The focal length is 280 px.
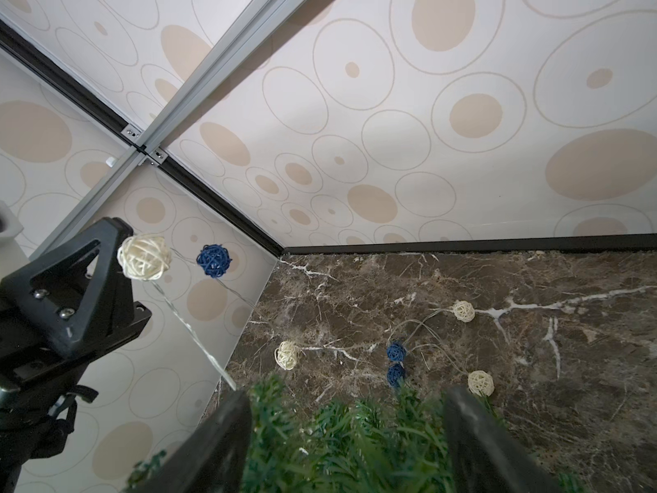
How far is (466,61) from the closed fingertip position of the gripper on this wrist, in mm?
324

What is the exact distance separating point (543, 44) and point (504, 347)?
324mm

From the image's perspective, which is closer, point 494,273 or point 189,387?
point 494,273

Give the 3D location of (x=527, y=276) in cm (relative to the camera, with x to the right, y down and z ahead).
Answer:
(29.1, 4.0, 38.1)

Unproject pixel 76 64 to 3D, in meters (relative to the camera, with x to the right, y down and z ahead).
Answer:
(-0.462, -0.313, 0.541)

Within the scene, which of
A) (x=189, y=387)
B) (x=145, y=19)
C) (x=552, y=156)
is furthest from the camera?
(x=189, y=387)

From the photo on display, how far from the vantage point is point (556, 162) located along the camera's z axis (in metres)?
0.323

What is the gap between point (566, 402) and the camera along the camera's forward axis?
291 mm

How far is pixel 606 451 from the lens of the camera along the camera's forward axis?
256mm

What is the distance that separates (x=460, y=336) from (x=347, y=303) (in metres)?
0.237

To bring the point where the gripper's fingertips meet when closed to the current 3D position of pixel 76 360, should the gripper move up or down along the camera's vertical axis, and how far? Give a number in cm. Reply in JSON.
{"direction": "down", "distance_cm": 2.6}

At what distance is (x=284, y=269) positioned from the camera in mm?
795

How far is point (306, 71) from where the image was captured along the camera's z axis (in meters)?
0.361

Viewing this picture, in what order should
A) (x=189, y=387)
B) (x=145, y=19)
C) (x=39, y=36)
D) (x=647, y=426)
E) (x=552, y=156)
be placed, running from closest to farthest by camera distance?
(x=647, y=426) → (x=552, y=156) → (x=145, y=19) → (x=39, y=36) → (x=189, y=387)

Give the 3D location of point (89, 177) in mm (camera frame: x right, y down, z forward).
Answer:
(-497, -135, 612)

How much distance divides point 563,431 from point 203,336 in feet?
2.480

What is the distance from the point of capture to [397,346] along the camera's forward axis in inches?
17.67

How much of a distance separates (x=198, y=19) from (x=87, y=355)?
1.223 feet

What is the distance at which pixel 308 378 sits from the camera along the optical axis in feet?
1.762

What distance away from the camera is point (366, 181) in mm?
494

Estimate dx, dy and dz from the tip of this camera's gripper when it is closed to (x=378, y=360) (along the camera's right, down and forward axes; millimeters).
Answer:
(80, 129, 368)

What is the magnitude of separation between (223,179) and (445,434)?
69.9 centimetres

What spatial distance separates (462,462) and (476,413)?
0.044 feet

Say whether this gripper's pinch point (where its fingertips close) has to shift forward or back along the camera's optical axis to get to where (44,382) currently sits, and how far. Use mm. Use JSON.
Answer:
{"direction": "forward", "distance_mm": 96}

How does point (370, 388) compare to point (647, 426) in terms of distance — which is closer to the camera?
point (647, 426)

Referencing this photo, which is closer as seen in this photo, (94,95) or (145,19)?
(145,19)

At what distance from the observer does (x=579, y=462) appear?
0.264 m
